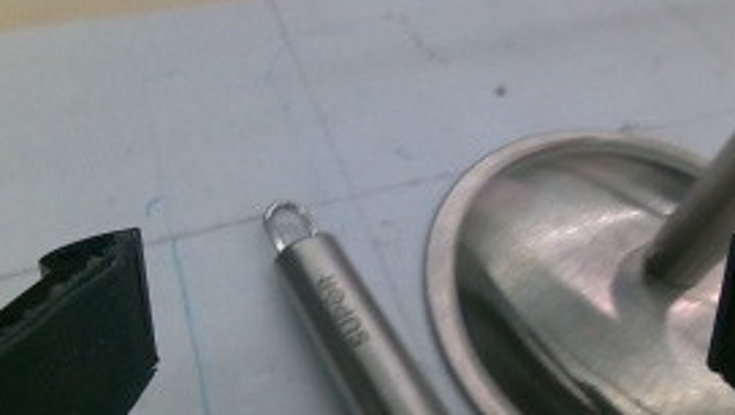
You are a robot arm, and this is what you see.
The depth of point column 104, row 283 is 76mm.
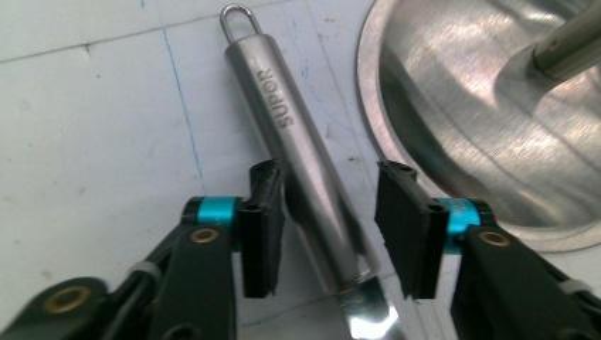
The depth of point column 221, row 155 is 124mm.
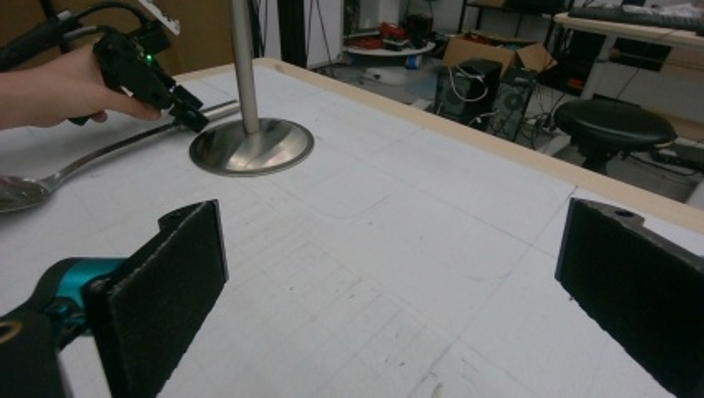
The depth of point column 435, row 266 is 285mm.
